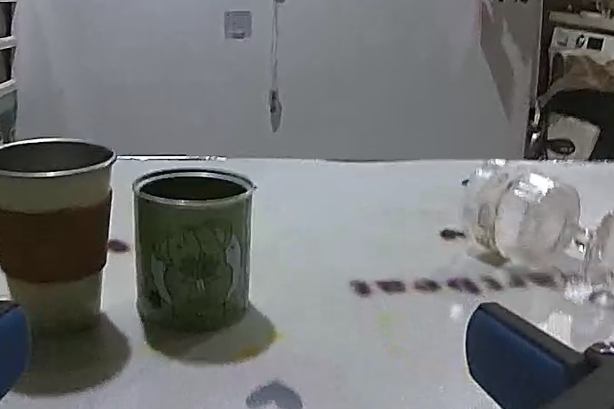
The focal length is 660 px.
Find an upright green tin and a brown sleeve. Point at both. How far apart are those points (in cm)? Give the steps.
Upright green tin: at (194, 249), depth ≈ 37.5 cm
Brown sleeve: at (51, 230), depth ≈ 34.5 cm
Difference across the image ≈ 7.7 cm
Depth difference = 37.5 - 34.5 = 3.0 cm
Distance = √(difference across the image² + depth difference²) = √(7.7² + 3.0²) = 8.3 cm
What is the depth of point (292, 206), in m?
0.62
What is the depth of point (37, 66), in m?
1.34
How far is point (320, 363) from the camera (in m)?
0.35
